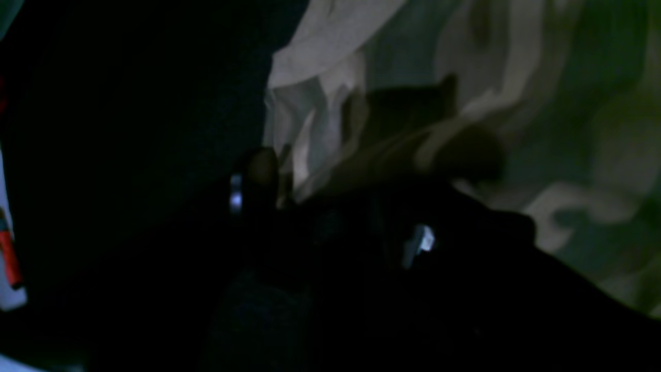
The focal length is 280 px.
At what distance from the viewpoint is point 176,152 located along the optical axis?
6.80 inches

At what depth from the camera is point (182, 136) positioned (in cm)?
17.0

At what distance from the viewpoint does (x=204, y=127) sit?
160 mm

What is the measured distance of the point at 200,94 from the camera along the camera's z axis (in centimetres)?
16.1

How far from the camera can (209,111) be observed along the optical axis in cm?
15.7

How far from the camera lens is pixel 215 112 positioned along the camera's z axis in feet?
0.509

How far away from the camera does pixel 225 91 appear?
5.93 inches

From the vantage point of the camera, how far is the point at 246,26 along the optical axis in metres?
0.143

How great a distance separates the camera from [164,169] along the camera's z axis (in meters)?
0.180
